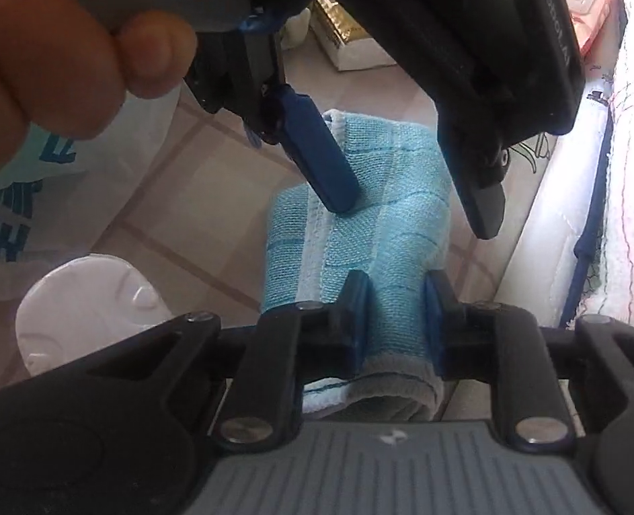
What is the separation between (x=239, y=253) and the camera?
22.9cm

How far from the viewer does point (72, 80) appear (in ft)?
0.256

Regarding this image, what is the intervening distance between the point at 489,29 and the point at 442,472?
3.38 inches

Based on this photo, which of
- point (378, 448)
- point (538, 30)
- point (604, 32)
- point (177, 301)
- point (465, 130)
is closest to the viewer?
point (378, 448)

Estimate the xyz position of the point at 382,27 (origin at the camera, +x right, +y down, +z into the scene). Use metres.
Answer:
(0.014, -0.050, 0.102)

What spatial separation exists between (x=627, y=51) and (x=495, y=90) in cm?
24.0

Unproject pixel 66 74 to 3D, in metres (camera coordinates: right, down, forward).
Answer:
(-0.045, -0.030, 0.077)

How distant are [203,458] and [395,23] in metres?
0.091

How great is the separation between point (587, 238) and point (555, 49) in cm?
17.7

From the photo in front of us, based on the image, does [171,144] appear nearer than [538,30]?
No

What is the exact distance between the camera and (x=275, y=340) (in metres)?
0.088

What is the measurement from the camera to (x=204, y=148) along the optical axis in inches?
9.84

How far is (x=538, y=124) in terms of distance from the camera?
10.5cm

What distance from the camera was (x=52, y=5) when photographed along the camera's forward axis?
6.8cm

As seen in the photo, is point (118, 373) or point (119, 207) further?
point (119, 207)

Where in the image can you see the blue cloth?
(387, 172)

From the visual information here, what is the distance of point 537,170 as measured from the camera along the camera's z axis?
288 mm

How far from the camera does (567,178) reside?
265 millimetres
